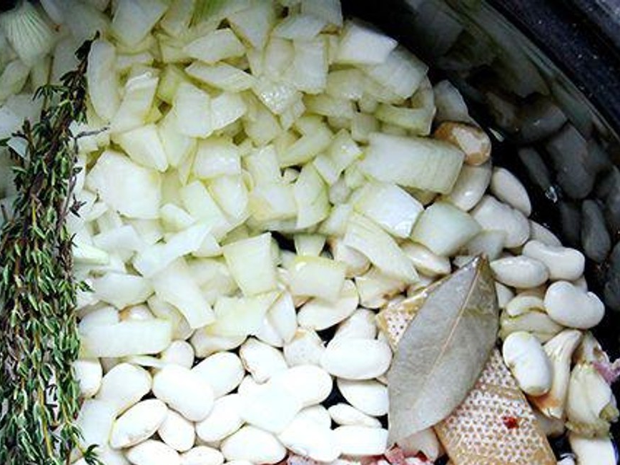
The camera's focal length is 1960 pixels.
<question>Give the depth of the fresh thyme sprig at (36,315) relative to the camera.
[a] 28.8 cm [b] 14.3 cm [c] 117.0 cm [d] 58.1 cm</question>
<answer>d</answer>
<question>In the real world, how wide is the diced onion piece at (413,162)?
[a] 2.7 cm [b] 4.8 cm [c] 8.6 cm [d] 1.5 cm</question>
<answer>d</answer>
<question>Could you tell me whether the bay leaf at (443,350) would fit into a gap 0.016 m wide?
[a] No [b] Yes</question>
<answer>a</answer>
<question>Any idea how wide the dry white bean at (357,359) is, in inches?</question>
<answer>0.5 in</answer>
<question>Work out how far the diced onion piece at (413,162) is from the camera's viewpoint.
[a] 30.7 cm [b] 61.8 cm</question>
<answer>b</answer>
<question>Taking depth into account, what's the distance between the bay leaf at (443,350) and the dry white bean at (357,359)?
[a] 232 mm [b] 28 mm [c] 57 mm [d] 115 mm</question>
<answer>b</answer>
